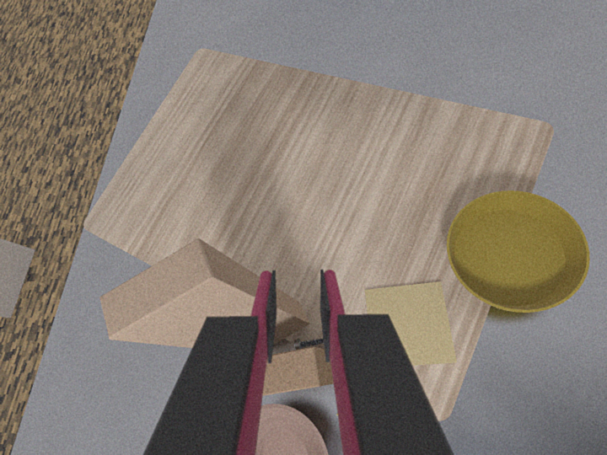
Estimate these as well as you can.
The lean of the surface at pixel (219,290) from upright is 0 degrees.
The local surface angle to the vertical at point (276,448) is 90 degrees.
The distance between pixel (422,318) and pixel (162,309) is 21 centimeters.
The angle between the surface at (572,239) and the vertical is 17 degrees.
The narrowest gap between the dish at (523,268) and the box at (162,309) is 12 centimeters.
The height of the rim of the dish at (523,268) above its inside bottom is 2 centimeters.
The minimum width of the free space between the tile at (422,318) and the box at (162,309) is 5 centimeters.
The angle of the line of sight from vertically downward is 26 degrees.
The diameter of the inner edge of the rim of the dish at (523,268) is 9 centimeters.
